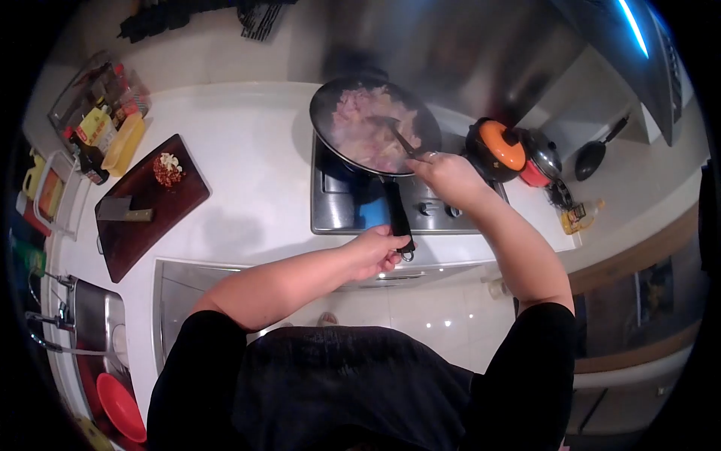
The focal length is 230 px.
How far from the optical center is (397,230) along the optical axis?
382mm

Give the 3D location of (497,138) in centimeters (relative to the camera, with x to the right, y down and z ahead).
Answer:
(40.1, -23.5, 57.9)

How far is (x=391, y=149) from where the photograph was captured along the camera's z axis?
22.41 inches

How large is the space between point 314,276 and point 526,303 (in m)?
0.32

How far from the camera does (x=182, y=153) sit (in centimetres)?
48.3

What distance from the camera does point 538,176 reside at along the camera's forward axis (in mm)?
805

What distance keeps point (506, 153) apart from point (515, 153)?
3.9 cm

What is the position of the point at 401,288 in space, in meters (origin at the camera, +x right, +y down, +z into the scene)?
(0.233, 0.441, 1.386)

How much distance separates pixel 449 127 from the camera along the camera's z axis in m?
0.78

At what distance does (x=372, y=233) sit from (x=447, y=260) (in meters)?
0.34

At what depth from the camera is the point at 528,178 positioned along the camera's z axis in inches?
34.19

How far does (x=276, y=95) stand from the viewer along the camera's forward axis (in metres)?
0.62

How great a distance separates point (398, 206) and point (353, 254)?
0.470ft

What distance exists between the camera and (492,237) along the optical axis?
27.6 cm

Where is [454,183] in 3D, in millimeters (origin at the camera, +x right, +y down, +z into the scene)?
(122, -45, 291)

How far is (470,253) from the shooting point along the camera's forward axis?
0.65m
